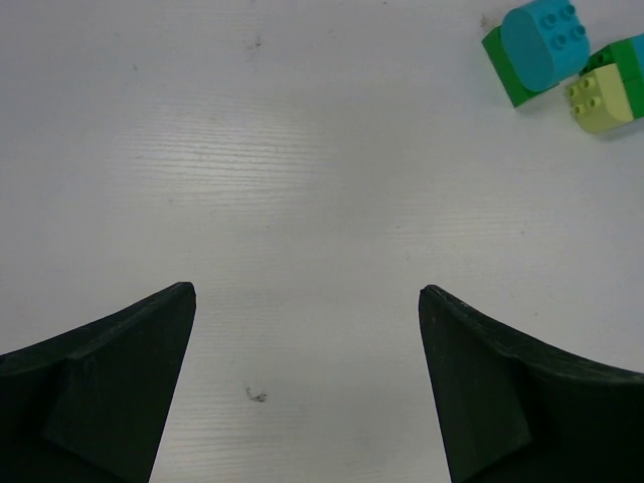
In this photo, of the spot at x=56, y=460 and the spot at x=193, y=227, the more distant one is the spot at x=193, y=227.
The distance between the lens and the spot at x=329, y=256 is 12 in.
From the viewpoint of this photo, the spot at x=531, y=102 is 13 in away.
The camera is separated from the spot at x=327, y=222 by 12 in.
The segment joining the spot at x=327, y=222 and the spot at x=329, y=256 has a length of 1 in.
The direct distance between the spot at x=104, y=66 and the spot at x=193, y=227 works out to 5 in.
